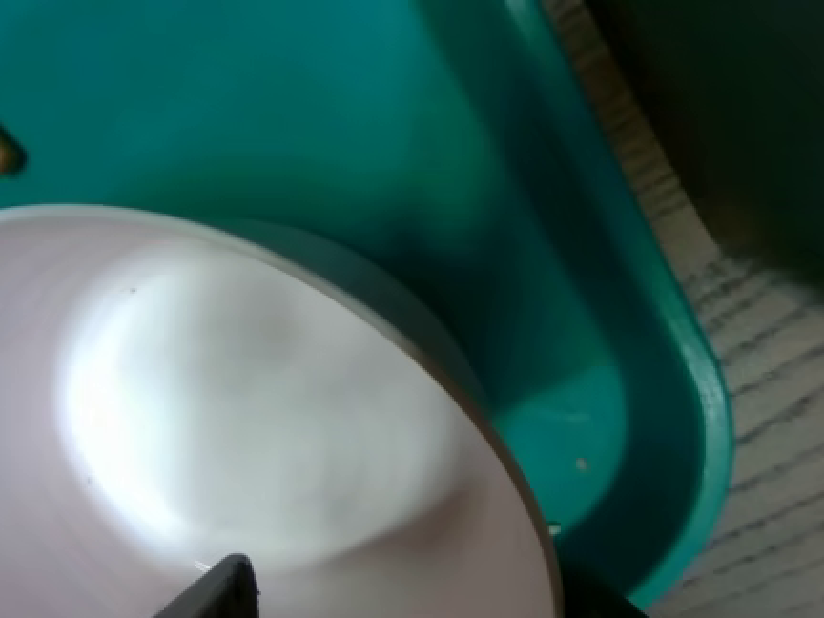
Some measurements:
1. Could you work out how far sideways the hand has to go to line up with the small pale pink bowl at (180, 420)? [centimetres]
left by 4.6 centimetres
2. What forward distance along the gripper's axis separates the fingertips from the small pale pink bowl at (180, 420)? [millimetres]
approximately 38 millimetres
